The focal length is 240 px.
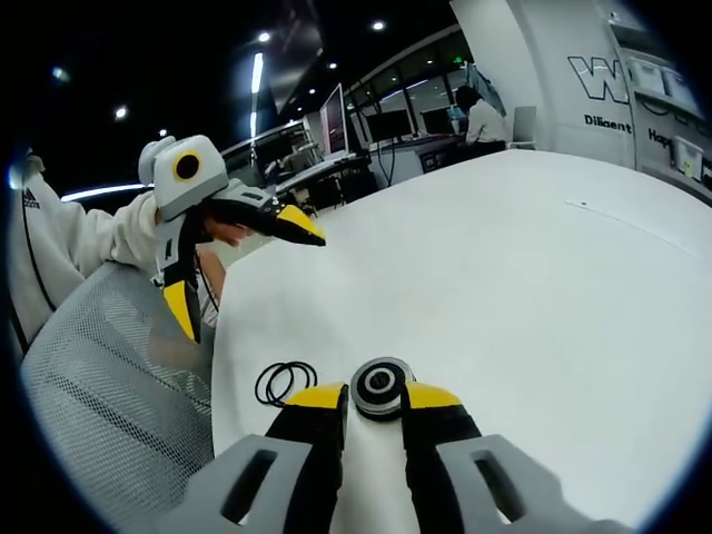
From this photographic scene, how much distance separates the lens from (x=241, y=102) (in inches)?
102.69

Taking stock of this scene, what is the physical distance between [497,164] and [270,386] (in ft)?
2.54

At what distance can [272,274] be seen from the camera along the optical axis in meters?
0.38

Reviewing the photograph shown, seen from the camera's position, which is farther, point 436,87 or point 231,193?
point 436,87

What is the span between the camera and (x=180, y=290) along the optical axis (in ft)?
0.44

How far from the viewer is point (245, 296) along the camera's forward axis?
1.108 ft

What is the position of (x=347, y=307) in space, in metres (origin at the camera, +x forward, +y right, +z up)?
(0.240, -0.018, -0.035)

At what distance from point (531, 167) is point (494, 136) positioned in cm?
132.5

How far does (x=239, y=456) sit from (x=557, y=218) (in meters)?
0.40

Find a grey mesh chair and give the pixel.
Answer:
(101, 379)

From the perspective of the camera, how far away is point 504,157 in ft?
2.18

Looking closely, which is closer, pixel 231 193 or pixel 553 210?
pixel 231 193

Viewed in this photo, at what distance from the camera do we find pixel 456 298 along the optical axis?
0.20 m

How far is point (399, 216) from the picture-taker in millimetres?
414

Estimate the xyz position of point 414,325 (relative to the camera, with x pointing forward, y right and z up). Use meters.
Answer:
(0.191, 0.041, -0.044)

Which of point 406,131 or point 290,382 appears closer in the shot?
point 290,382

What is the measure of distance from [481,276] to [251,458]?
22.8 centimetres

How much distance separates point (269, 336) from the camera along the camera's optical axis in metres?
0.24
